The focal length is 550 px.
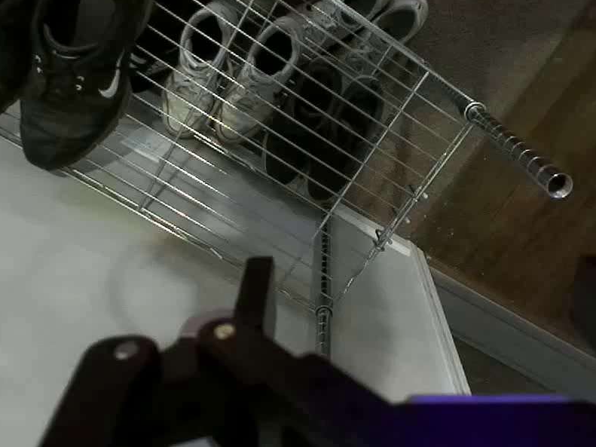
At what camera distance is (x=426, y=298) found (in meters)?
1.17

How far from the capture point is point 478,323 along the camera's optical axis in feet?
5.07

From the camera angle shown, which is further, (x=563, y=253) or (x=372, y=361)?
(x=563, y=253)

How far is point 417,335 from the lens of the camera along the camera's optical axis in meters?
1.02

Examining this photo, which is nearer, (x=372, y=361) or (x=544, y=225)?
(x=372, y=361)

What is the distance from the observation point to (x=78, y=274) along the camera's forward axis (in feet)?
1.93

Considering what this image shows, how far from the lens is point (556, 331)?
59.57 inches

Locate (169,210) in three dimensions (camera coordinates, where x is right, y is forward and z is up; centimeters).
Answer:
(-17.9, 78.6, 1.8)

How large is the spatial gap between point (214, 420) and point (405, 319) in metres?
0.96

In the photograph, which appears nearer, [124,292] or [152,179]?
[124,292]

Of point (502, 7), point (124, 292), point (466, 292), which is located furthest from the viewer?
point (466, 292)

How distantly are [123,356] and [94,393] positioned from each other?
0.43 inches

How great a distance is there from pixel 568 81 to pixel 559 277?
0.52m

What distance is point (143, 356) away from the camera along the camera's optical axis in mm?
108

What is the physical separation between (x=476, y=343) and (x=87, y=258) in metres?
1.26

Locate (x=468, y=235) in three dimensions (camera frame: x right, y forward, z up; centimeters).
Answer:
(44.2, 141.3, -3.1)

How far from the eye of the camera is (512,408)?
9.4cm

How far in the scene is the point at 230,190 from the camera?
957mm

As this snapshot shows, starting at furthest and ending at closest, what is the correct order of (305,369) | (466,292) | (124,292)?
(466,292) > (124,292) > (305,369)

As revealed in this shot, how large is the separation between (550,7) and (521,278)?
67.9 cm

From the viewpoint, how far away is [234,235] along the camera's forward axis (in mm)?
864

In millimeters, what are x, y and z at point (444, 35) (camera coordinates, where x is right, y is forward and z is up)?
(322, 1199, 410)
